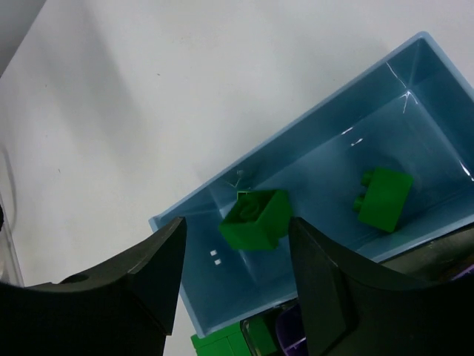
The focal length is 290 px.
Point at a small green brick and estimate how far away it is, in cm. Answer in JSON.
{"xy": [379, 208], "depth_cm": 15.5}
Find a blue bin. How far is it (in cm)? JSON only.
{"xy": [402, 118], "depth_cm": 17.8}
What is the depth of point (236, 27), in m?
0.246
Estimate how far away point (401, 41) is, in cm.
18.5
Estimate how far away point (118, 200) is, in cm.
30.5
